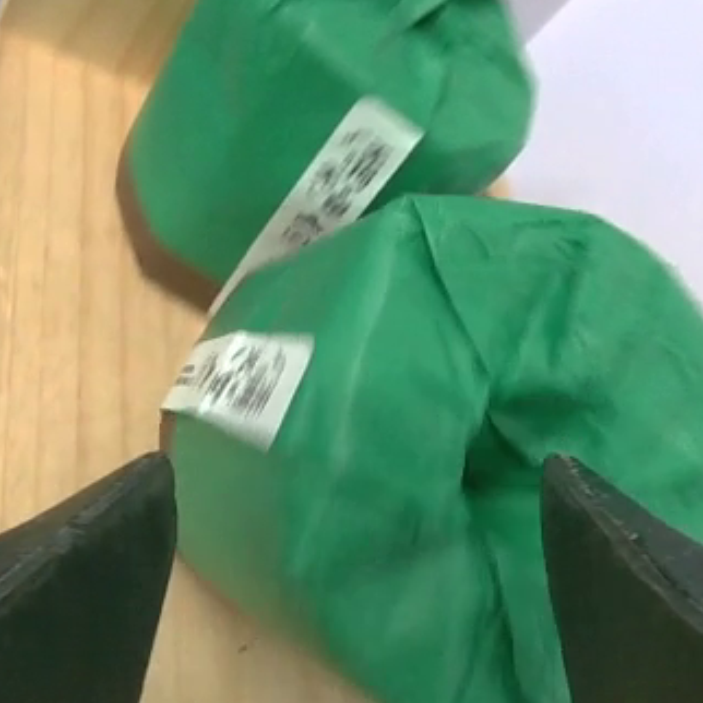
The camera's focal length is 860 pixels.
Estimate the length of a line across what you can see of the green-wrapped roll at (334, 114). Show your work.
True size ≈ 9.7 cm
Edges: (180, 37), (483, 189)
Size in the image = √((483 − 180)² + (189 − 37)²) = 339 px
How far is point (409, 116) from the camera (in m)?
0.23
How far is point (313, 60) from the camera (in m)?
0.22
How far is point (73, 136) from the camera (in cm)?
30.4
